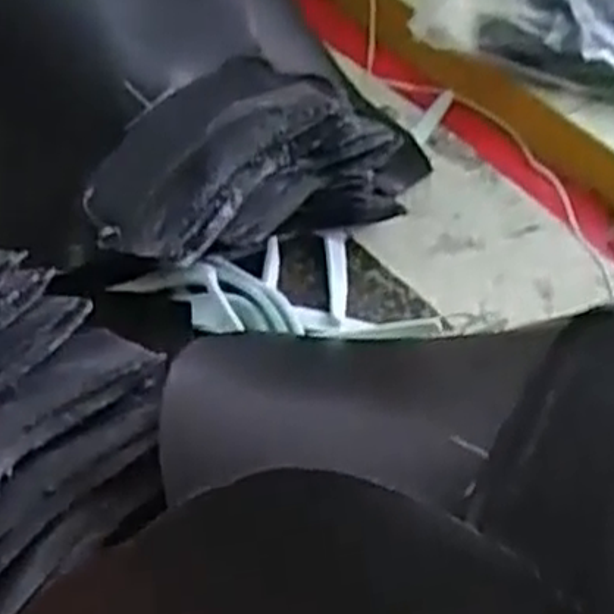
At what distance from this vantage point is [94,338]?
15.56 inches

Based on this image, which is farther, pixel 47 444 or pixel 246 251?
pixel 246 251

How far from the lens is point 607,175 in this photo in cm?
53.1

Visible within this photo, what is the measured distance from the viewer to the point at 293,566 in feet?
0.924

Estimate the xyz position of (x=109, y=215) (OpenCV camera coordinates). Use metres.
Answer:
(-0.082, -0.038, 0.424)

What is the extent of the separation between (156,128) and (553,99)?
219 mm

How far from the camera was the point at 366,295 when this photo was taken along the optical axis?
44.4 centimetres

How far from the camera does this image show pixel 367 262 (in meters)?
0.461

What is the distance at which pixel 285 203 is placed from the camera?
0.447 m

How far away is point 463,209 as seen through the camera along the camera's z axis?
1.690 ft

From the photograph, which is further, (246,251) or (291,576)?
(246,251)

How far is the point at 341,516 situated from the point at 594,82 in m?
0.339

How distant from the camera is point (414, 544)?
28.0cm

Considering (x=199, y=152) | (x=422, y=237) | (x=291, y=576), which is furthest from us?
(x=422, y=237)

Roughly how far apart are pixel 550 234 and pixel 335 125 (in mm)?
126

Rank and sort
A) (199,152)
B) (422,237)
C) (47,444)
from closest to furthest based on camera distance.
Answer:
(47,444)
(199,152)
(422,237)

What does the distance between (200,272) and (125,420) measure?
0.085 meters

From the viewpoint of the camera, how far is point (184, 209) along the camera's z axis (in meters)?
0.419

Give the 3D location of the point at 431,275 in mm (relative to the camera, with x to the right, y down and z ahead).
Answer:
(59, -15, 489)

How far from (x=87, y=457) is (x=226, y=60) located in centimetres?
21.0

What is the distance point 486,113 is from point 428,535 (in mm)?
334

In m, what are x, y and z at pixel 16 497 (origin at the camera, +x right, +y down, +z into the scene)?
(-0.092, 0.060, 0.331)
